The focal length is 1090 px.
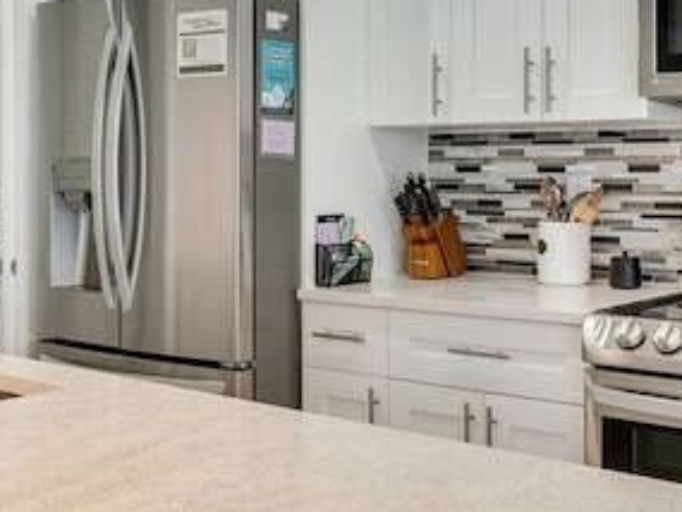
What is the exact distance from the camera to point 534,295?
2758 mm

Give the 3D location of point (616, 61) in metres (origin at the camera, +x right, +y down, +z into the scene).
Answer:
(0.69, -0.49, 2.70)

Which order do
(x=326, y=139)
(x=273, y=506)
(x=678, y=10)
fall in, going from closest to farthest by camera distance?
(x=273, y=506)
(x=678, y=10)
(x=326, y=139)

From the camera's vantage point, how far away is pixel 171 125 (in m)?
2.96

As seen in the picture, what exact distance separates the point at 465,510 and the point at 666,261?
2.06 meters

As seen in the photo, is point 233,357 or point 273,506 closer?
point 273,506

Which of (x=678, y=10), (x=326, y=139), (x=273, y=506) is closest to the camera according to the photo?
(x=273, y=506)

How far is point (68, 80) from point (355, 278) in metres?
1.03

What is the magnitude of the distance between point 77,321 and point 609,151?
1606 mm

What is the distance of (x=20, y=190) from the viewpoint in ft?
11.1

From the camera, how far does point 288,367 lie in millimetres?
2960

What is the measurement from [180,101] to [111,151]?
0.96 feet

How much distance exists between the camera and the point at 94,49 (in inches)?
124

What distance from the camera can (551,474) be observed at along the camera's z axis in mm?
1175

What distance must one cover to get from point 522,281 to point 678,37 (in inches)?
34.8

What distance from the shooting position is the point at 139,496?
112 centimetres

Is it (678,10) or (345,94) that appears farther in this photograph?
(345,94)

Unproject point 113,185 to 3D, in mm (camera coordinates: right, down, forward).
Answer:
(-639, -201, 3093)

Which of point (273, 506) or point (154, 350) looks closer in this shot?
point (273, 506)

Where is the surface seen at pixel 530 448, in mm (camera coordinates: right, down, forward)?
(437, 442, 2558)

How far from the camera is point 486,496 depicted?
1.10m

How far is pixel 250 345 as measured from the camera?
2.87 m

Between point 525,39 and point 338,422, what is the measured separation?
172cm
